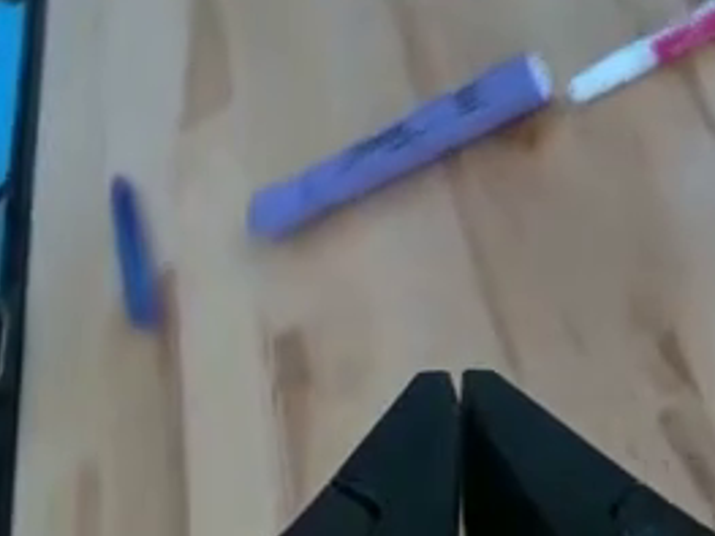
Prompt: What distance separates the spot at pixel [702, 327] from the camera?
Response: 9.2 inches.

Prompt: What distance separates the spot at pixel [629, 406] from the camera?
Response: 9.3 inches.

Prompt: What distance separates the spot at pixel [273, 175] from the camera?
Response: 14.2 inches.

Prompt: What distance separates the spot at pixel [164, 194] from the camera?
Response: 15.6 inches.

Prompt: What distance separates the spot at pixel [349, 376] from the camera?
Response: 11.6 inches.

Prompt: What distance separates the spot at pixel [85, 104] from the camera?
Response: 18.5 inches.

